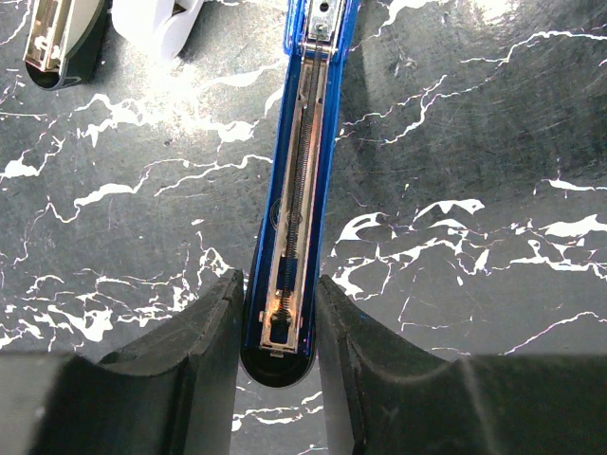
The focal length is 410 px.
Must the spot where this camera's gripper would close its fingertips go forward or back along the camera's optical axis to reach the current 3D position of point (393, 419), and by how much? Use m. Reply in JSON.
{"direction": "back", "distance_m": 0.100}

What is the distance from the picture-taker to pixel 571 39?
0.187 m

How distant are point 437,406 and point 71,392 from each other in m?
0.031

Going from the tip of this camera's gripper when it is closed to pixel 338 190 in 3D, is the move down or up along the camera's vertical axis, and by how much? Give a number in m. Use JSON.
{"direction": "up", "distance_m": 0.040}

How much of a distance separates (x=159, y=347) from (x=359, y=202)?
17.0 cm

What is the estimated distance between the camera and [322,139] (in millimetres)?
167

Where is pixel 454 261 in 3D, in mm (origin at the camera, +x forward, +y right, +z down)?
(233, 85, 19)

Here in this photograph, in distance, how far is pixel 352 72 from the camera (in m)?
0.210

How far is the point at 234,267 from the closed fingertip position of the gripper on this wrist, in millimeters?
120

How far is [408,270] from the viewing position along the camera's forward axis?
24.1 cm

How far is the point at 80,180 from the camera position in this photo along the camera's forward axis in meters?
0.264

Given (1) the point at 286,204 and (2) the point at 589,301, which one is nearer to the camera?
(1) the point at 286,204

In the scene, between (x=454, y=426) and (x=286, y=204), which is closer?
(x=454, y=426)

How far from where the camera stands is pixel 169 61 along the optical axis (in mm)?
225

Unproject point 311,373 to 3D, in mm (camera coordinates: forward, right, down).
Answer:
(279, 5, 100)

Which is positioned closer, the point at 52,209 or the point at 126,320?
the point at 52,209

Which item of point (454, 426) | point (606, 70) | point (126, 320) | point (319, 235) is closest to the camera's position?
point (454, 426)

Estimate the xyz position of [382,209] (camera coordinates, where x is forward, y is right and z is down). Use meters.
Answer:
(0.231, 0.044, -0.010)

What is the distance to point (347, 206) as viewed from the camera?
0.769 ft

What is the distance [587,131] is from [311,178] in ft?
0.459

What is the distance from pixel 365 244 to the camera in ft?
0.789

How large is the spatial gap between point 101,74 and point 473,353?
0.278 m

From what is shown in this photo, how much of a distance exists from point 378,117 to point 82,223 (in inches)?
8.23

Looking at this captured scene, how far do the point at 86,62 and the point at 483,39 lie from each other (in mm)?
209

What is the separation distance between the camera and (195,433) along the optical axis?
6.0 cm

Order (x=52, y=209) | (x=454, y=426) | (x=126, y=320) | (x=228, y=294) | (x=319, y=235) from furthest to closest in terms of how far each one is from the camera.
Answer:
(x=126, y=320), (x=52, y=209), (x=319, y=235), (x=228, y=294), (x=454, y=426)

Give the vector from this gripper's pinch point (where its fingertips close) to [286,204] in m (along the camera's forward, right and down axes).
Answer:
(0.004, 0.003, -0.028)
